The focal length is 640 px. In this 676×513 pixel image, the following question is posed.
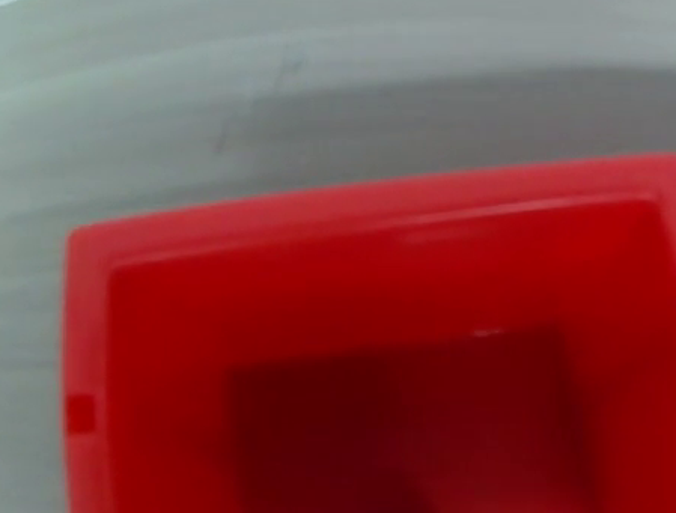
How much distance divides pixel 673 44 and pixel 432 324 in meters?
0.157

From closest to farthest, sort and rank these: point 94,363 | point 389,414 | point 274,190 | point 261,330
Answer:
point 94,363 < point 261,330 < point 389,414 < point 274,190

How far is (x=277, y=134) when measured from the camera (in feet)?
0.678

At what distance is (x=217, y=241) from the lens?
106 millimetres

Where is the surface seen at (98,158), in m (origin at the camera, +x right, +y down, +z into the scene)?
(-0.086, -0.036, 0.211)

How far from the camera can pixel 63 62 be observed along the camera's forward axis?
232 millimetres

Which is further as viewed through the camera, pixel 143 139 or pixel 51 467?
pixel 143 139

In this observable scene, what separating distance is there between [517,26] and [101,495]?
0.206 meters

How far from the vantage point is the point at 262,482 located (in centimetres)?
16.3

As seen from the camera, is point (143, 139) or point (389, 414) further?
point (143, 139)

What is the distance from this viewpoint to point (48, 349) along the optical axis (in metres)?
0.186

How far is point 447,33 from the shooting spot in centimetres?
21.8

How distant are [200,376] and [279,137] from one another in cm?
9.1

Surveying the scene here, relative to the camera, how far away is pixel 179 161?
0.206 metres

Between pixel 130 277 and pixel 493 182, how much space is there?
0.066 meters

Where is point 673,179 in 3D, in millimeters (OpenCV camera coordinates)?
(60, -15, 103)

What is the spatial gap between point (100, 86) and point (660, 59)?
0.702 feet

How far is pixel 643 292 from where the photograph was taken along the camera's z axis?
4.58 inches

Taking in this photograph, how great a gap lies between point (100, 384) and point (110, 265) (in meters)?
0.021

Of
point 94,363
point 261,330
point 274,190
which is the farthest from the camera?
point 274,190

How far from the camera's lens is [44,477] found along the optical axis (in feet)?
0.560

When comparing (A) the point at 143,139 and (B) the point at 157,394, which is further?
(A) the point at 143,139

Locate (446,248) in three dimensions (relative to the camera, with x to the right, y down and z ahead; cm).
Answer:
(2.0, -0.2, 11.7)
